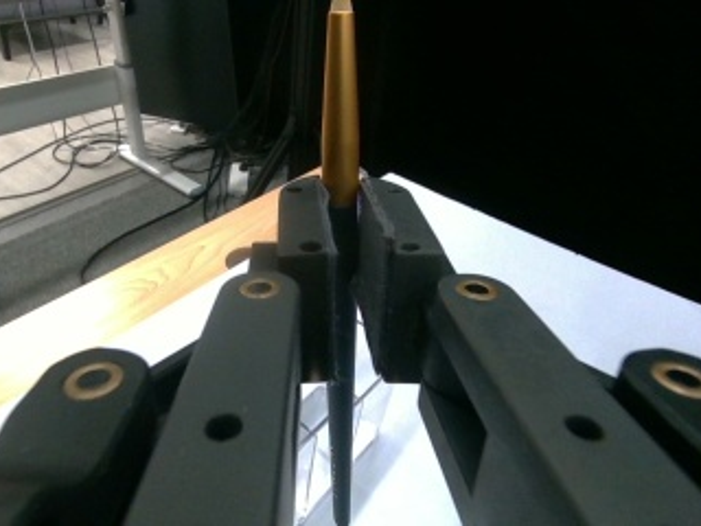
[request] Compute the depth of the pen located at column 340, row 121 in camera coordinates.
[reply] roughly 105 mm
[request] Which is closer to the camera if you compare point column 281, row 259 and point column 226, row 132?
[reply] point column 281, row 259
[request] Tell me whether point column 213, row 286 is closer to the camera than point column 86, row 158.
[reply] yes
